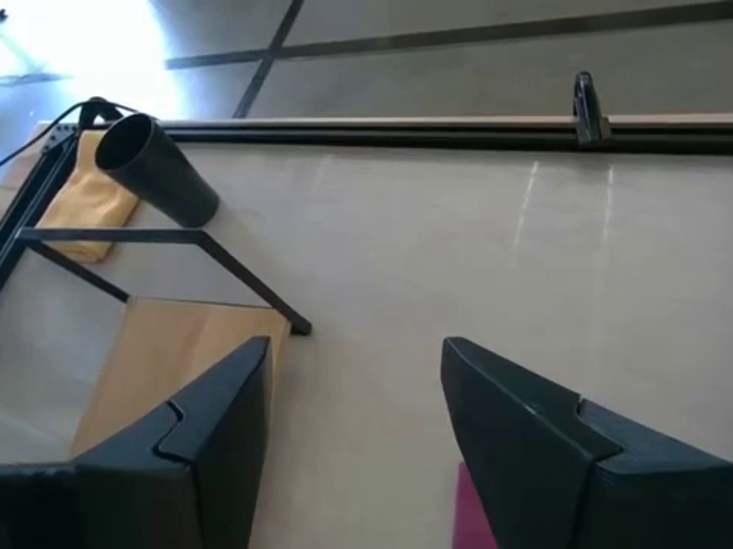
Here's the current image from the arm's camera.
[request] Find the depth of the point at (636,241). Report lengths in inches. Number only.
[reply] 16.3
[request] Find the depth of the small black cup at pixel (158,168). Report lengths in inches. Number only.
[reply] 19.4
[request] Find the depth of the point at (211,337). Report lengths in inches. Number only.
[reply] 17.3
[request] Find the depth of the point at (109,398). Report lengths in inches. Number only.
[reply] 17.8
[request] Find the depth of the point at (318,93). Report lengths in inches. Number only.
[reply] 79.3
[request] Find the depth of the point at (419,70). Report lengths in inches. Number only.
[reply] 74.3
